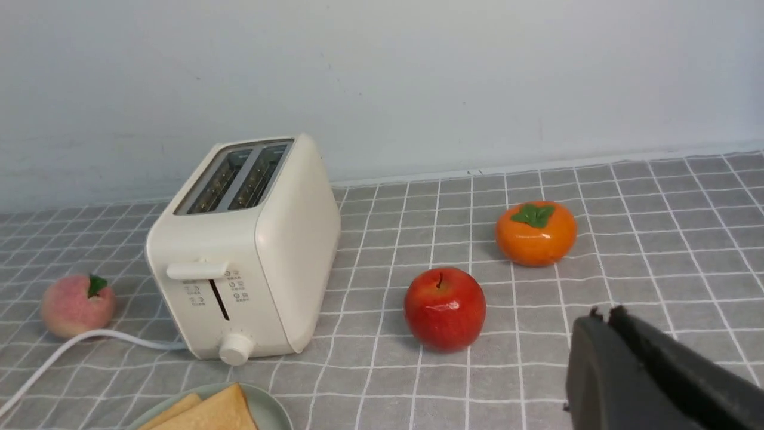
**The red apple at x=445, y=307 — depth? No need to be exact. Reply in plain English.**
51 cm from the camera.

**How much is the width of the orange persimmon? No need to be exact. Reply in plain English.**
Approximately 9 cm.

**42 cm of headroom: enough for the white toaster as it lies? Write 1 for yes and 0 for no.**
1

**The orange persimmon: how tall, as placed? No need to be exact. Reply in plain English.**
I'd say 6 cm.

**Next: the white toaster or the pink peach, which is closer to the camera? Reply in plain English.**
Pretty sure it's the white toaster.

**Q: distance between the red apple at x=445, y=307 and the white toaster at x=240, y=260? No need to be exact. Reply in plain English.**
Around 19 cm.

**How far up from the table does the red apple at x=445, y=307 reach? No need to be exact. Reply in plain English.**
I'd say 7 cm.

